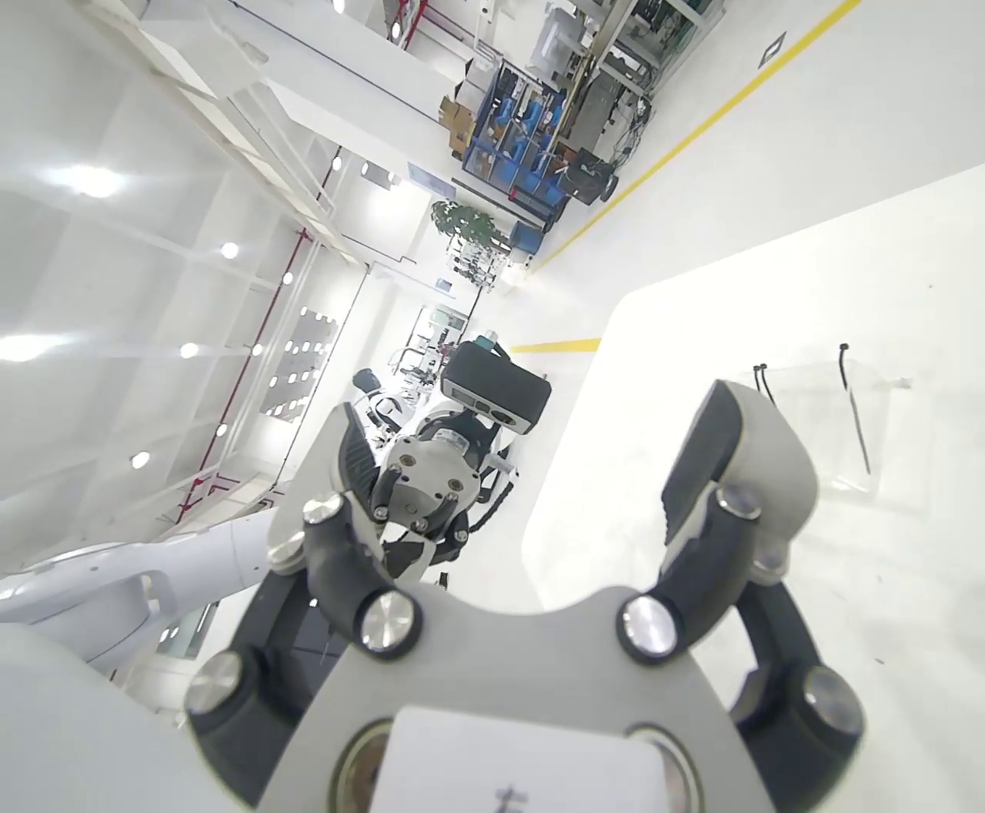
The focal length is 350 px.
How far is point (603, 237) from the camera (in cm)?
307.5
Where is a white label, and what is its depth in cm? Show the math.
Position in the image: (446, 761)
Edges: (384, 759), (661, 759)
Apparent size = 661 - 384 = 277 px
Actual size ≈ 3.6 cm
Depth = focal length × actual size / apparent size = 350 × 3.6 / 277 = 4.5 cm
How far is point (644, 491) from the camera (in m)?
0.45
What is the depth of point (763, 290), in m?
0.41
